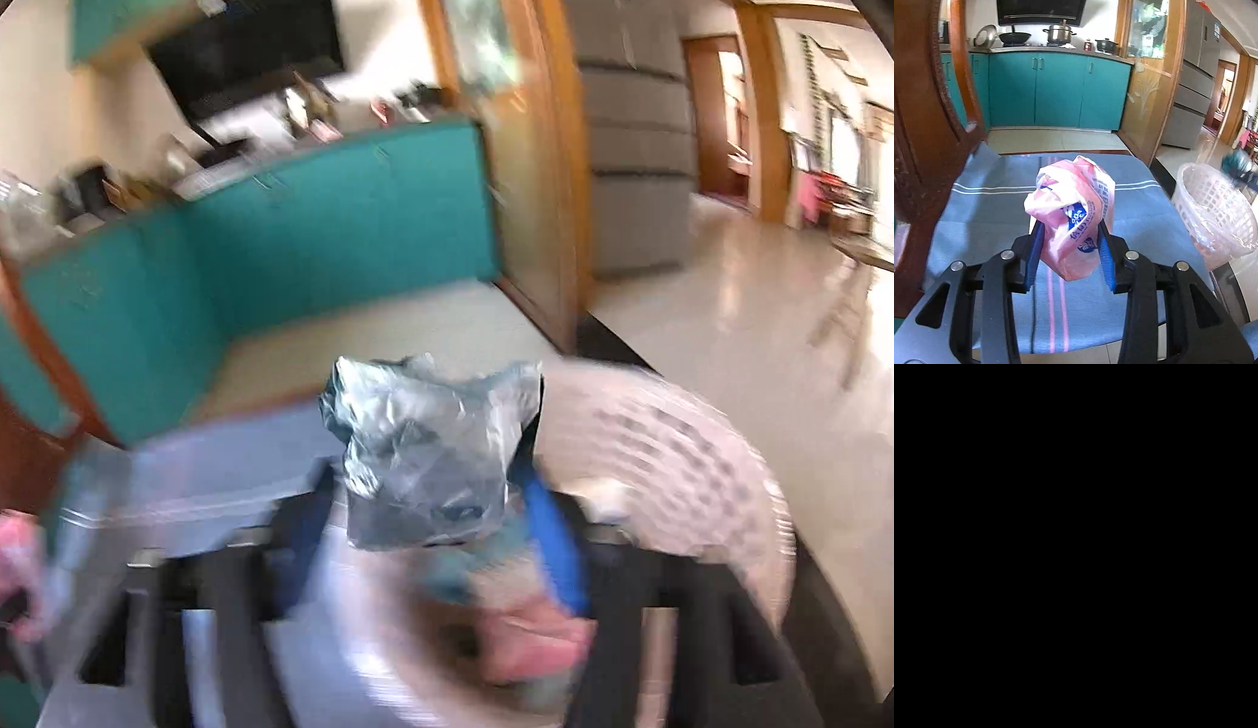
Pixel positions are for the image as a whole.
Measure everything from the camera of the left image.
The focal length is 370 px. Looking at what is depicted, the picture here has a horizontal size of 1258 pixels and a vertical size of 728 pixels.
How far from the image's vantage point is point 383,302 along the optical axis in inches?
62.65

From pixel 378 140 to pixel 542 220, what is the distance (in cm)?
71.3

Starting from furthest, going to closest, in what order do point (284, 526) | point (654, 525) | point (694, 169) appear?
point (694, 169) > point (654, 525) > point (284, 526)

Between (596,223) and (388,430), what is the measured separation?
156.2 cm

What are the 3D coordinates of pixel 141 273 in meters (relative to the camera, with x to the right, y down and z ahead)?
(-0.990, -0.300, 0.887)

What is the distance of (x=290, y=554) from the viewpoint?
7.1cm

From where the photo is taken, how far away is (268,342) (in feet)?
5.073

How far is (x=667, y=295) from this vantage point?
141.0 cm

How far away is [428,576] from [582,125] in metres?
1.210

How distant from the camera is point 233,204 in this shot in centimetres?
121.1

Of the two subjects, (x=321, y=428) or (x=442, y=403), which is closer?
(x=442, y=403)

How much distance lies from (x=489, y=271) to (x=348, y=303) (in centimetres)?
63.3

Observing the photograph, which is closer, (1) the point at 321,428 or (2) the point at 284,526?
(2) the point at 284,526

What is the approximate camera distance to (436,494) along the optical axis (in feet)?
0.341

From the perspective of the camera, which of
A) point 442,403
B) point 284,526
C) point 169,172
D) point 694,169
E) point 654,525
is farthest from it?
point 694,169

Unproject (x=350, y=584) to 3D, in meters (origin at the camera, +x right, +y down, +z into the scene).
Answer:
(-0.051, 0.117, 0.168)

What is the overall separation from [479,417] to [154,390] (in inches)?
47.32

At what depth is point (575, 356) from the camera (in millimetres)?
1134

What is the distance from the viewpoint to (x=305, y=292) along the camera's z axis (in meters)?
1.482

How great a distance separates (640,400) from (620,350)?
3.108ft

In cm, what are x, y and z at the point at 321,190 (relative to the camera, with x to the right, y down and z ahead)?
(-48.3, -67.6, 128.2)

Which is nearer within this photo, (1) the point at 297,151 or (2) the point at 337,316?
(1) the point at 297,151

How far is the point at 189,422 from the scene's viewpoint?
3.453 feet
